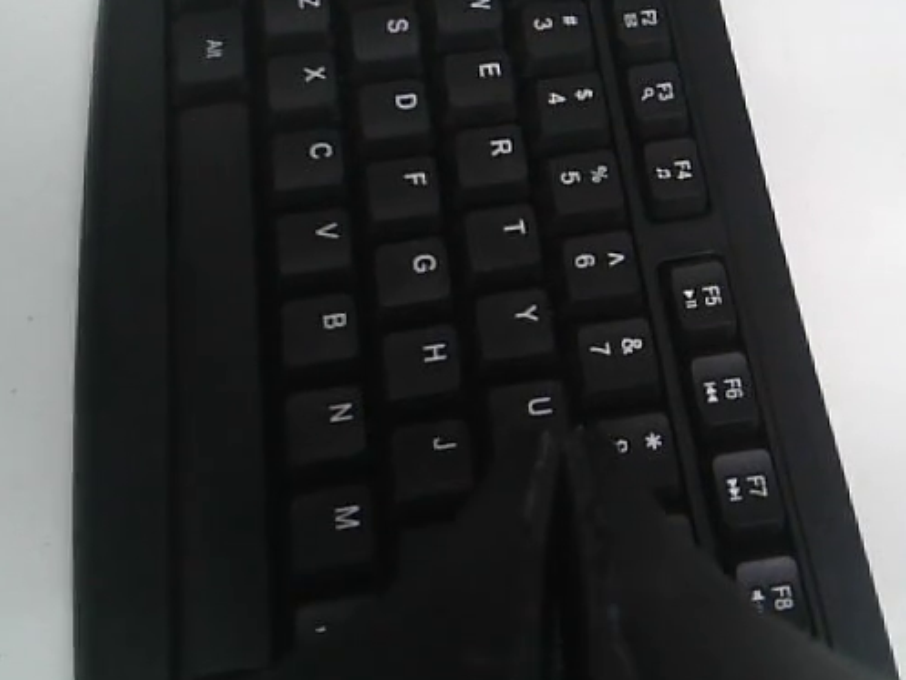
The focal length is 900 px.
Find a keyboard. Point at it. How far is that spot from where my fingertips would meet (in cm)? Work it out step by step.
Where the fingertips would meet: pixel (559, 542), depth: about 12.0 cm
Keyboard: pixel (429, 203), depth: about 18.6 cm
Ahead = object depth - fingertip depth = 18.6 - 12.0 = 6.6 cm
Right of the fingertips: about -2.6 cm
Down from the fingertips: about -5.2 cm
Distance = sqrt(ahead^2 + right^2 + down^2) = sqrt(6.6^2 + (-2.6)^2 + (-5.2)^2) = 8.8 cm
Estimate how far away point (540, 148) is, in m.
0.19
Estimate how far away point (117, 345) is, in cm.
17.9
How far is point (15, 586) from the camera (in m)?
0.18
